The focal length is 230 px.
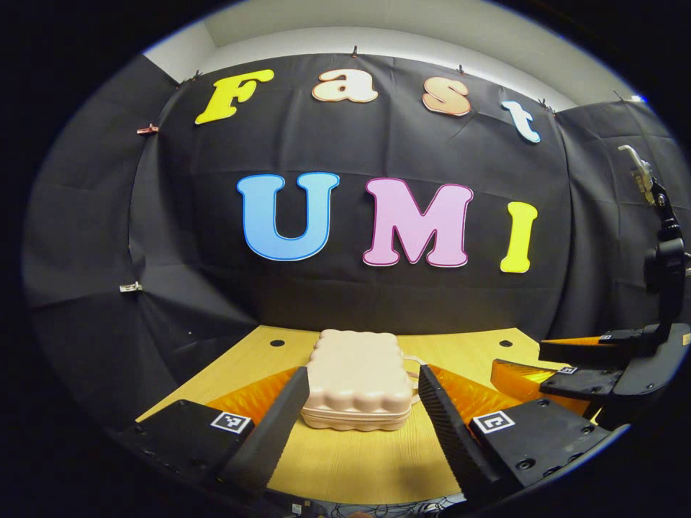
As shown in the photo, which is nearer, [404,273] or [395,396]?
[395,396]

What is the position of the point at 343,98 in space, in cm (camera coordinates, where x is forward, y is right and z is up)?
(63.7, -2.1, 65.6)

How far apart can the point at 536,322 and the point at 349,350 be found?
936 millimetres

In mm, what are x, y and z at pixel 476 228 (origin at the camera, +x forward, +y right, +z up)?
(700, 453, 124)

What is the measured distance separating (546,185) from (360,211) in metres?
0.803

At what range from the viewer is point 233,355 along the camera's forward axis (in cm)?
63.3

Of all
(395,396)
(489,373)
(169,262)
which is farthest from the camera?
(169,262)

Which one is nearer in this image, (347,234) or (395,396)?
(395,396)

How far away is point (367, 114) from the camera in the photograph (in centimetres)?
64.0

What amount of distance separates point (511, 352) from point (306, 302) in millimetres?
786

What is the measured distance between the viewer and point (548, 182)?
0.631 metres

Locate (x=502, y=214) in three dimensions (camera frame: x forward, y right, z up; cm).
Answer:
(68.0, 56.5, 19.1)

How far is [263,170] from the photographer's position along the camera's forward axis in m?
0.685

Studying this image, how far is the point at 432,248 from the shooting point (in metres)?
0.724

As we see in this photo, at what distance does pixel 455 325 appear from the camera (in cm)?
80.0

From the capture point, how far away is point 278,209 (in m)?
0.715

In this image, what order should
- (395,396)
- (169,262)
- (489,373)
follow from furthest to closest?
(169,262) > (489,373) > (395,396)

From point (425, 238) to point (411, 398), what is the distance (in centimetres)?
54.6

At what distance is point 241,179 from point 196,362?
31.47 inches

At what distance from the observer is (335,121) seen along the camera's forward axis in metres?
0.651

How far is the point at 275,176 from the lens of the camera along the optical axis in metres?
0.689

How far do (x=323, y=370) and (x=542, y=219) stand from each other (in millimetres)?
982
